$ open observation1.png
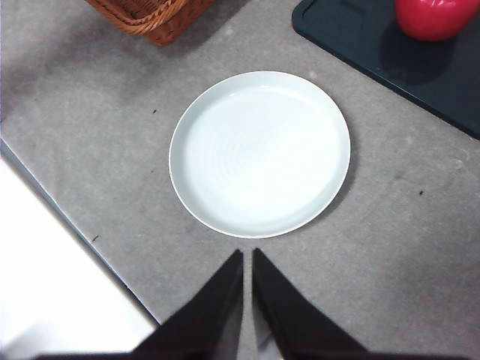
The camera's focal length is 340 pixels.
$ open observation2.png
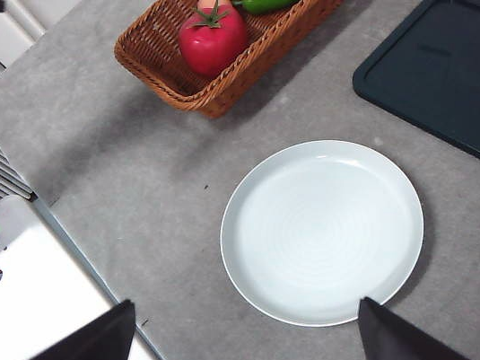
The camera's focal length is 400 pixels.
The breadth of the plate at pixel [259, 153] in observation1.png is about 187 mm.
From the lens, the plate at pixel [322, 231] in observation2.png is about 384 mm away.
